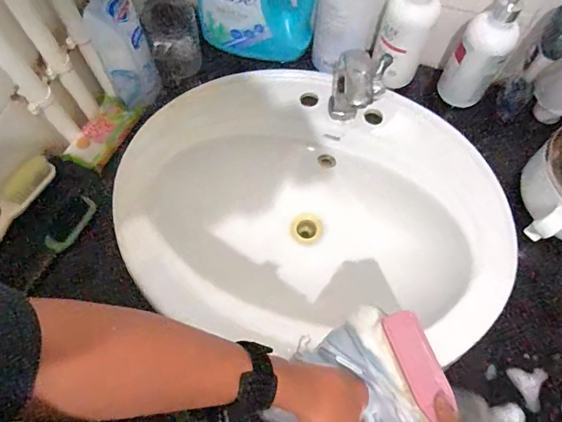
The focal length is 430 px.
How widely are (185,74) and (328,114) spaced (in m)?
0.233

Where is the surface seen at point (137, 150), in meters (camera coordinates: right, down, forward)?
(-0.209, -0.088, 0.626)

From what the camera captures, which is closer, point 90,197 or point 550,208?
point 550,208

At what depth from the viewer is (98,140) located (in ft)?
2.036

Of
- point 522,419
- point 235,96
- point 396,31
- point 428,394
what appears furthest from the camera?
point 235,96

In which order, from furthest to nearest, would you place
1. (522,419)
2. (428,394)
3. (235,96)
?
1. (235,96)
2. (522,419)
3. (428,394)

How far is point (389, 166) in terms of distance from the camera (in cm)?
63.7

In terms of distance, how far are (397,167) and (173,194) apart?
33.8 centimetres

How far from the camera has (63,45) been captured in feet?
1.876

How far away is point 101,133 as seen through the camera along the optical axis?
62.4cm

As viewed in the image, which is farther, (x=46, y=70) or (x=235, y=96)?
(x=235, y=96)

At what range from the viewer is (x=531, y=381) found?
529mm

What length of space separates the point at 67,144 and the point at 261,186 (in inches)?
11.48

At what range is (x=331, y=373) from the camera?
0.436 metres

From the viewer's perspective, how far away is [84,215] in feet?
1.977

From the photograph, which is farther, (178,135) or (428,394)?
(178,135)

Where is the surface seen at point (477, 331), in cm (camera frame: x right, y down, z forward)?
(24.4, 14.9, 54.1)

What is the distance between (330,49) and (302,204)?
245 millimetres

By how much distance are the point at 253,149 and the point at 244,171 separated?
0.039 meters

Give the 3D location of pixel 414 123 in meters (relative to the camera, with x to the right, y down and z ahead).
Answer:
(0.194, -0.127, 0.631)

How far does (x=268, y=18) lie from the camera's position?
63.4 centimetres

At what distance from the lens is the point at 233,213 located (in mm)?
701
